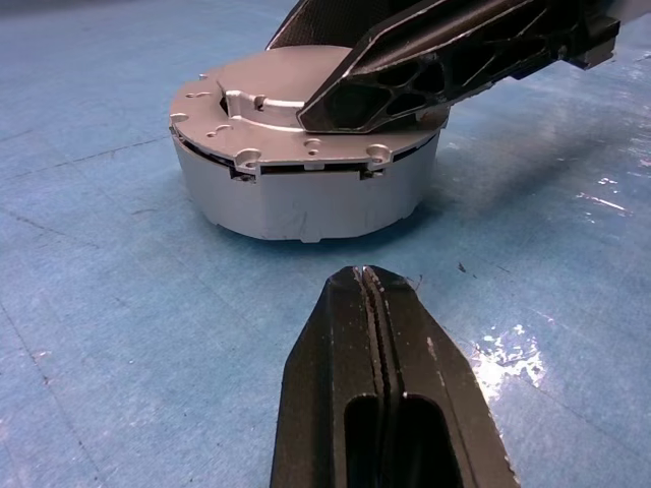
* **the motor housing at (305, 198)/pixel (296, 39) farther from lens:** pixel (296, 39)
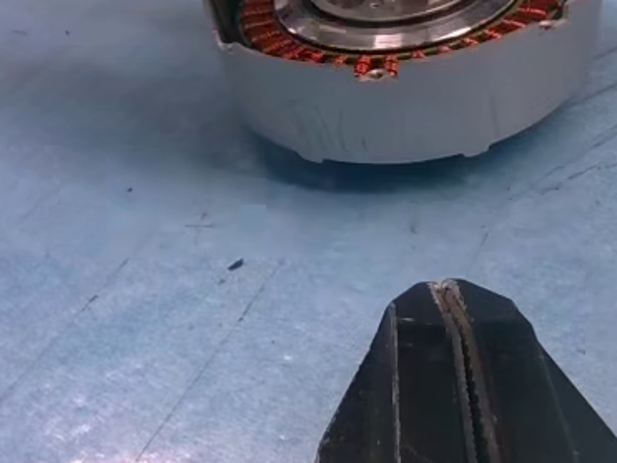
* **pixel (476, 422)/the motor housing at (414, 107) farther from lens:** the motor housing at (414, 107)
